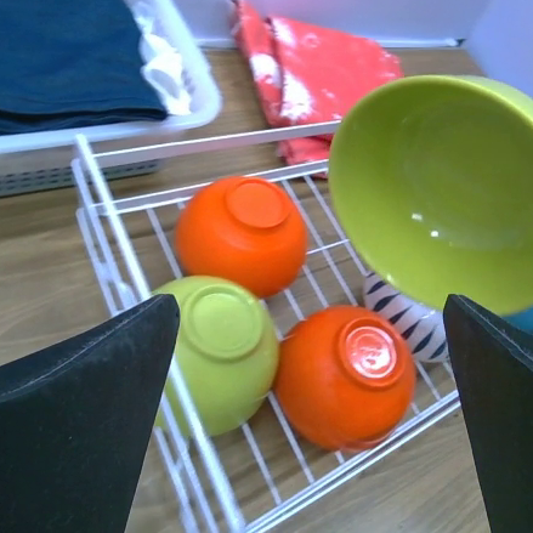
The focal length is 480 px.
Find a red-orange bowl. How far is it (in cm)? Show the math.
Position in the image: (342, 375)
Opposite edges: (313, 315), (377, 442)
Apparent size = √((377 - 313)² + (442 - 315)²) = 142 px
True size ≈ 10.0 cm
Distance from the camera = focal length · true size / apparent size = 480 · 10.0 / 142 = 33.8 cm
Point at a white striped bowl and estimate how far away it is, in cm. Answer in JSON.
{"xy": [406, 321], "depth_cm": 38.9}
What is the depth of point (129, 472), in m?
0.115
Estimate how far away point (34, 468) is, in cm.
7.9
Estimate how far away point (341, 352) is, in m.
0.323
